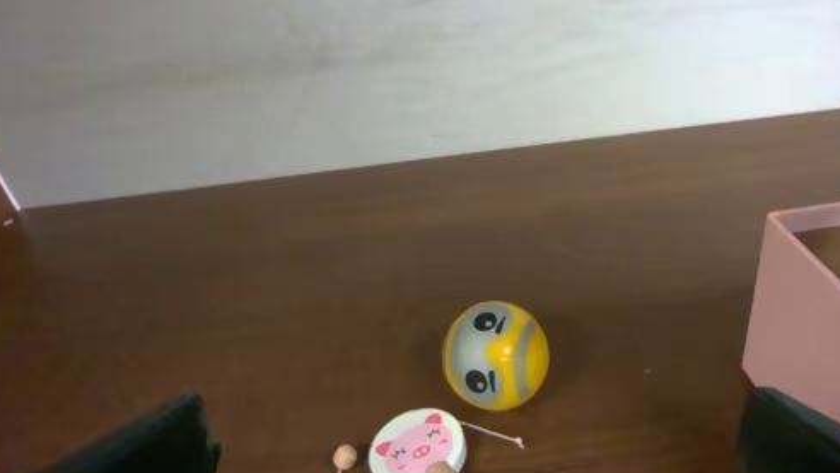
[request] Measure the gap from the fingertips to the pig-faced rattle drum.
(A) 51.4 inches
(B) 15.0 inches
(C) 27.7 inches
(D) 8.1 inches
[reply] D
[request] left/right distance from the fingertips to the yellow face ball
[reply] 0.3 inches right
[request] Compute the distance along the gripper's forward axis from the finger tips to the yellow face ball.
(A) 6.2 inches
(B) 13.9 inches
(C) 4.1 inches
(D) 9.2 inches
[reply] A
